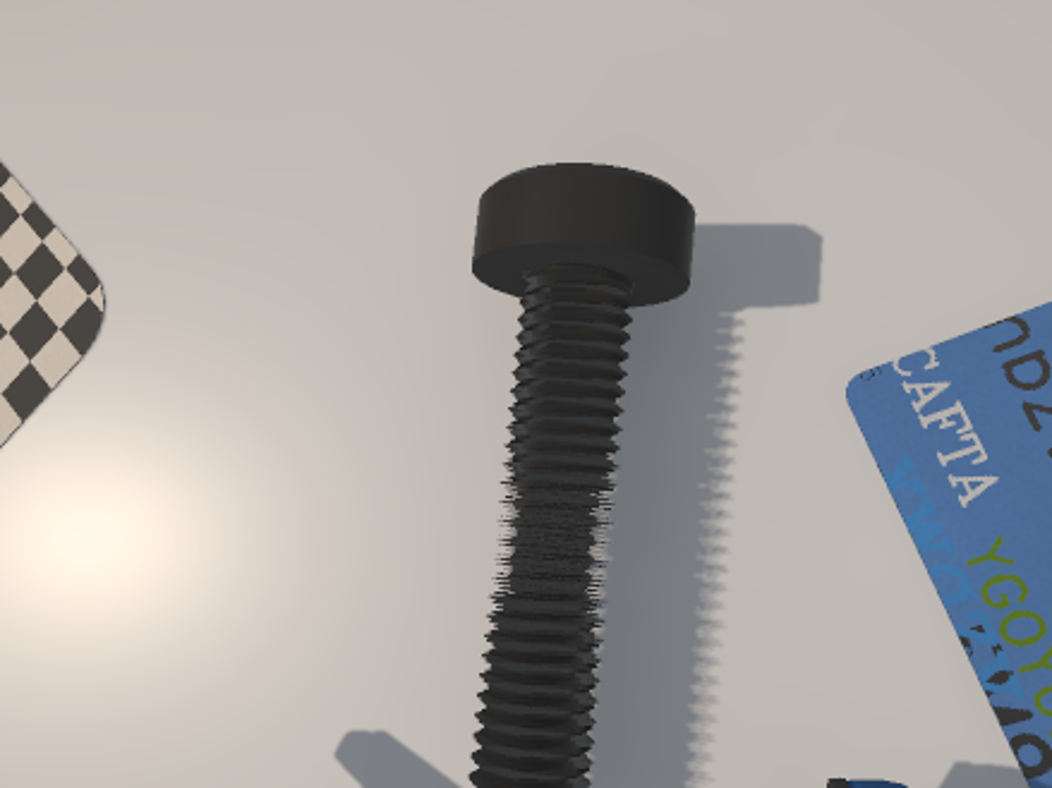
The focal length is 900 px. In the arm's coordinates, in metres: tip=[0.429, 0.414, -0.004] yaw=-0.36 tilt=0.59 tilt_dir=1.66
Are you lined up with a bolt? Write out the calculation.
Bolt: at (564, 444)
Spot straight below the gripper: (448, 733)
Offset right in the image ≈ 0.021 m
Offset up in the image ≈ 0.040 m
Image right, in the arm's axes = (cos(yaw), sin(yaw)) = (cos(-0.36), sin(-0.36)) = (0.936, -0.352)
Image up, in the arm's axes = (-sin(yaw), cos(yaw)) = (0.352, 0.936)
Move = offset right × image right + offset up × image up = 0.021 × (0.936, -0.352) + 0.040 × (0.352, 0.936) = (0.034, 0.030) m
New position = tip + move = (0.429, 0.414) + (0.034, 0.030) = (0.463, 0.444) m
Distance to move = √(0.034² + 0.030²) = 0.045 m
Lined up (within 0.02 m)? 0.045 ≥ 0.02, so no
